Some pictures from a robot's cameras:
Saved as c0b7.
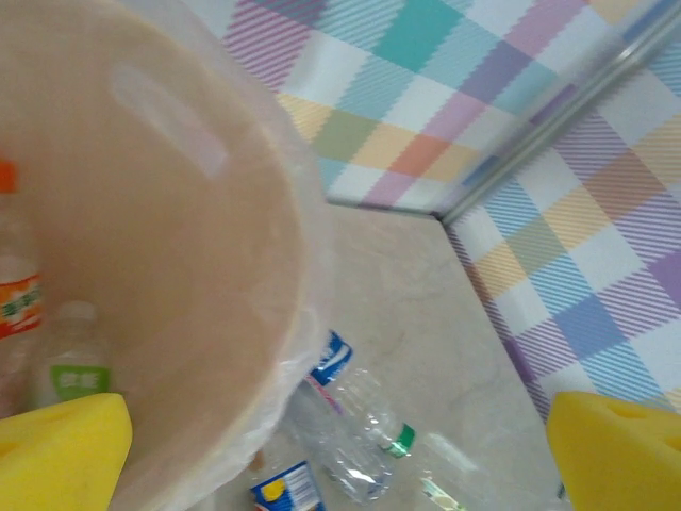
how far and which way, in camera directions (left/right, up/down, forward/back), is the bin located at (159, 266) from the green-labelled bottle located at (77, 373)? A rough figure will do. 78 mm right, 84 mm up, 29 mm back
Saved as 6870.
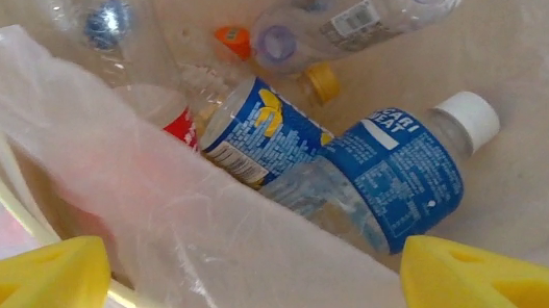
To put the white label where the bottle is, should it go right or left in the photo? right
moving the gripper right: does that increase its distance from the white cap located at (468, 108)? nope
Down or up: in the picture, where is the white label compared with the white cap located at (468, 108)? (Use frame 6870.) down
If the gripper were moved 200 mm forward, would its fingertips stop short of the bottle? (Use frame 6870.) nope
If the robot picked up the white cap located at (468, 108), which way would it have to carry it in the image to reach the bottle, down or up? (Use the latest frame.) down
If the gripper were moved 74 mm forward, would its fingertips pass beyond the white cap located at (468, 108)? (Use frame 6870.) nope
